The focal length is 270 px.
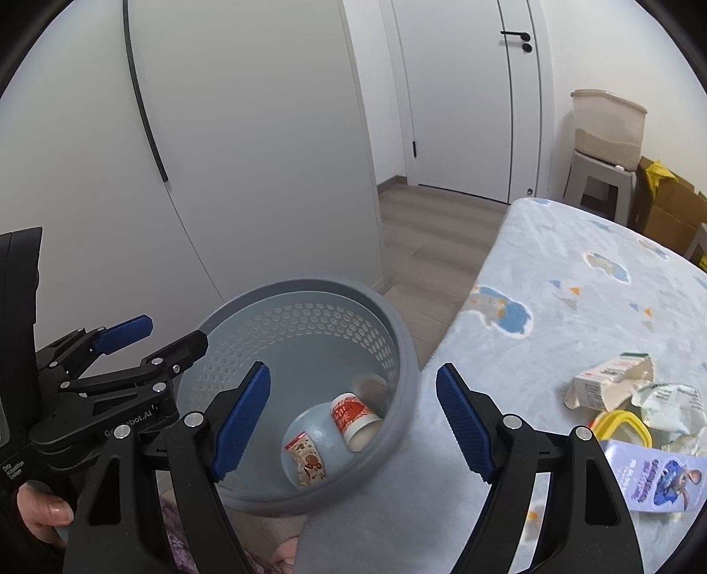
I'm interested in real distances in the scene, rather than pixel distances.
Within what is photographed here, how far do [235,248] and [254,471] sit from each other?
0.406 m

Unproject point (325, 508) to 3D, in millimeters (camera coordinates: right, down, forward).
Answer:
(-19, 148, 146)

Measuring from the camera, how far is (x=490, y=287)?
0.280 m

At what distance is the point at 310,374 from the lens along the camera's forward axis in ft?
1.354

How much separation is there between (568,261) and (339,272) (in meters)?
0.586

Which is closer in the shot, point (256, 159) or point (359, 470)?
point (359, 470)

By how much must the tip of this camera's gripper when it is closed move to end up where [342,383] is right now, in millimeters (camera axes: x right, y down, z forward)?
(-19, 104, 292)

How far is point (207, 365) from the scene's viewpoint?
0.970ft

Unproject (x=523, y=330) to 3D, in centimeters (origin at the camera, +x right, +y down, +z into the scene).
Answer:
(16.7, 3.4, 22.8)

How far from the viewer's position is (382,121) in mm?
1366

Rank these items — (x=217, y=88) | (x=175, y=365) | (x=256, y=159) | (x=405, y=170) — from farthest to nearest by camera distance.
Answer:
1. (x=405, y=170)
2. (x=256, y=159)
3. (x=217, y=88)
4. (x=175, y=365)

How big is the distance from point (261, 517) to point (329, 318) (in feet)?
0.805

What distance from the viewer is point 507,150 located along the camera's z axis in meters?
1.114

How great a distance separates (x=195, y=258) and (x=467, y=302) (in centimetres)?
45.4

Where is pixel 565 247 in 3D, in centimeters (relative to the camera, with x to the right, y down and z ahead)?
(31.5, -7.3, 30.9)

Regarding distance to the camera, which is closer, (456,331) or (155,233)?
(456,331)

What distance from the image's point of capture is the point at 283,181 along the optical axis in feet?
1.704

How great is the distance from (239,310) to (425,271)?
2.735 ft

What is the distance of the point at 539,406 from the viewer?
0.557 feet

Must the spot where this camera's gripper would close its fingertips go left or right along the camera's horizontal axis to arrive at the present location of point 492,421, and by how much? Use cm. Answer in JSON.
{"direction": "right", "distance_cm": 4.5}

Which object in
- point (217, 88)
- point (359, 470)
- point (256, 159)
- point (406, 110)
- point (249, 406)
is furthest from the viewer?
point (406, 110)

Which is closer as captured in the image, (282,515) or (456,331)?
(282,515)

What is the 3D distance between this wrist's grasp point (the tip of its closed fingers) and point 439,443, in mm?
104

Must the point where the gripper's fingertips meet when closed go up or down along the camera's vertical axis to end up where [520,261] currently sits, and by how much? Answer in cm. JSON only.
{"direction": "up", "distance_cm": 8.1}

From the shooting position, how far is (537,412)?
0.167 metres

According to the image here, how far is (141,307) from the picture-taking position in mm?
379

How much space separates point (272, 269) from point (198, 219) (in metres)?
0.212
